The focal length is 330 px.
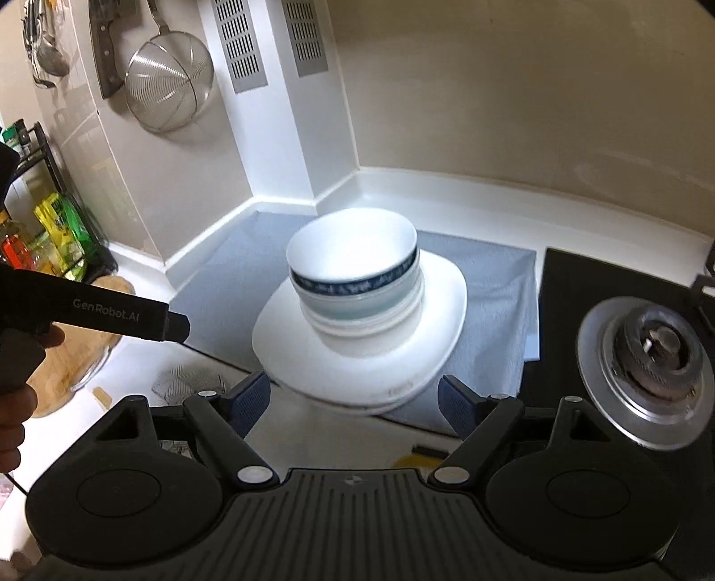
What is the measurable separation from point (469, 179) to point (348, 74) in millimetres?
309

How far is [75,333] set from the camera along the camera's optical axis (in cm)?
49.7

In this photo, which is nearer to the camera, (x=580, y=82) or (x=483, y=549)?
(x=483, y=549)

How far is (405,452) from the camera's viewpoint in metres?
0.28

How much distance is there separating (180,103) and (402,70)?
0.39 meters

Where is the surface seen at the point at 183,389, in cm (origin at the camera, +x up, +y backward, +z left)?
(-10.9, -38.8, 21.4)

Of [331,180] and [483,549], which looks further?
[331,180]

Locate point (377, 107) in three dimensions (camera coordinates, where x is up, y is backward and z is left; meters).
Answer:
(0.376, -0.562, -0.054)

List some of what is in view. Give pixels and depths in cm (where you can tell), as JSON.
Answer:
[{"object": "strainer", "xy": [167, 85], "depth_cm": 38.7}, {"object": "gas burner", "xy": [648, 353]}, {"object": "bowls", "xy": [357, 277], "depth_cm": 28.8}]

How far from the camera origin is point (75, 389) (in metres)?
0.40

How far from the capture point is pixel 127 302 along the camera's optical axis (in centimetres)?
19.0

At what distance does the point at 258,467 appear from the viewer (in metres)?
0.06

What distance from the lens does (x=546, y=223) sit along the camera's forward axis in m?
0.51

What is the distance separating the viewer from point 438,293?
0.39 meters

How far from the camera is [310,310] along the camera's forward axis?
333mm

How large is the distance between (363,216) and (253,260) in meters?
0.27

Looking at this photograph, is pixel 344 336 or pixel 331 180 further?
pixel 331 180

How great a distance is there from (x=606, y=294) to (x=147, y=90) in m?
0.75
